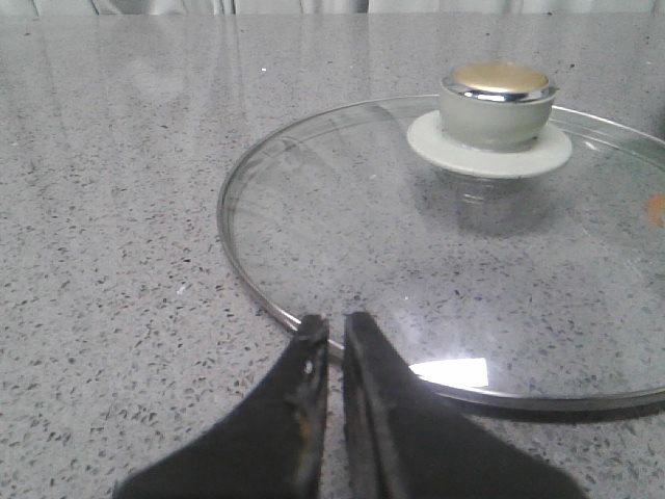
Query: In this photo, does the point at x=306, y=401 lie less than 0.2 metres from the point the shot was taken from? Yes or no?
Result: yes
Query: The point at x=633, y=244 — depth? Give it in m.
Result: Maybe 0.222 metres.
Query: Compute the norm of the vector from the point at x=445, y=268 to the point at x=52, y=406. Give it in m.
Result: That's roughly 0.146 metres.
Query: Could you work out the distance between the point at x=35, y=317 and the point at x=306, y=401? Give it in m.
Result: Estimated: 0.153 metres.
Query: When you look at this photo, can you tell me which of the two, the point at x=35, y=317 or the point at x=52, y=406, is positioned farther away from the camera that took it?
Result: The point at x=35, y=317 lies farther out.
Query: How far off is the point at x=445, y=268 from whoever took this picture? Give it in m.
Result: I'd say 0.209 metres.
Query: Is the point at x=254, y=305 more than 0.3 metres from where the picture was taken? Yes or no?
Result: no
